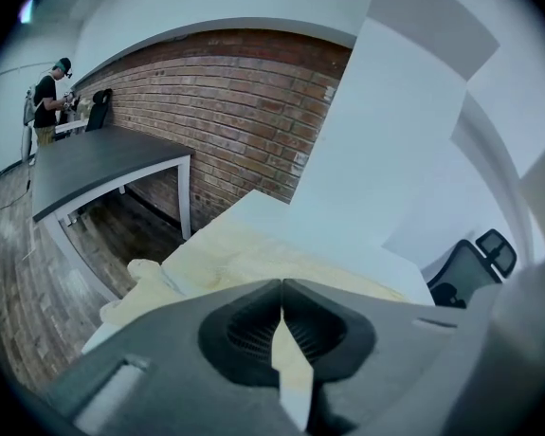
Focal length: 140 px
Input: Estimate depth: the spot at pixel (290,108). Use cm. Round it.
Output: Around 52 cm.
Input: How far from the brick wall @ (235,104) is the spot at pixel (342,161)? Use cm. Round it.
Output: Around 57 cm.
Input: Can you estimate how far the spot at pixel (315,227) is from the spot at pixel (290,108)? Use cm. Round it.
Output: Around 51 cm.
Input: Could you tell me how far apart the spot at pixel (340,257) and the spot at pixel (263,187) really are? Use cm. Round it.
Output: Around 52 cm.
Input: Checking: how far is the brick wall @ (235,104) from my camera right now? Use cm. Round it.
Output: Around 57 cm.
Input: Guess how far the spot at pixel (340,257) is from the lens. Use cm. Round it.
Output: Around 38 cm.
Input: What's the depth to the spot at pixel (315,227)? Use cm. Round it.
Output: Around 47 cm.
